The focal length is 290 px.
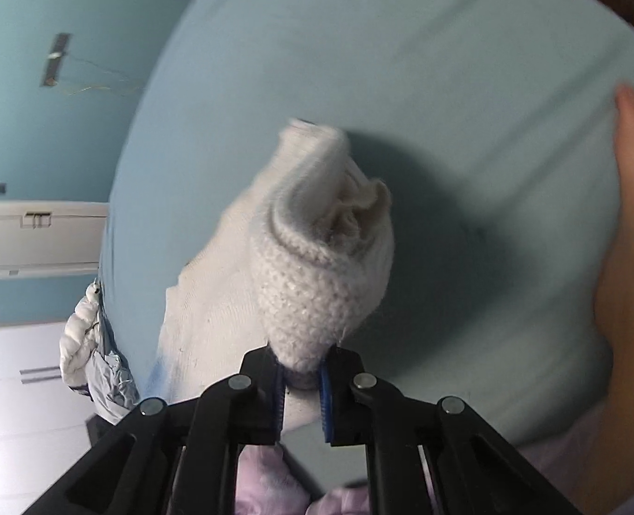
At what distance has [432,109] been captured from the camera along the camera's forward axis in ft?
0.702

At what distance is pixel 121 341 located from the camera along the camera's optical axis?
859 mm

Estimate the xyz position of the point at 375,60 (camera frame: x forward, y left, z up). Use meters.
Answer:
(0.241, -0.063, 0.200)

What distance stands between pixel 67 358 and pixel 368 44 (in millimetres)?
1479

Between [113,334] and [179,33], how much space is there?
1.130 metres

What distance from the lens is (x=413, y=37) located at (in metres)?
0.212

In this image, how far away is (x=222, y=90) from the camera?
0.406 m

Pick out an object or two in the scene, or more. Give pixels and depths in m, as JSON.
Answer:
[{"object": "sheet", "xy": [440, 77], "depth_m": 0.204}]

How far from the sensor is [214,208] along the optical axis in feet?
1.340

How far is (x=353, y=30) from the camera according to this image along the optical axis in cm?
25.2

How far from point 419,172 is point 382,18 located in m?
0.188

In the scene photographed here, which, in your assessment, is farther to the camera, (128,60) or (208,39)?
(128,60)

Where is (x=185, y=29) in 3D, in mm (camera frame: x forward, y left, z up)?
(526, 338, 609)

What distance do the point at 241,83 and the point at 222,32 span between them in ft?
0.633

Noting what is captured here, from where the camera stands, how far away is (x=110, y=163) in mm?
1477

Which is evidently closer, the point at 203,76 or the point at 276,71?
the point at 276,71

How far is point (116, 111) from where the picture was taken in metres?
1.242

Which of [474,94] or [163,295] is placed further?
[163,295]
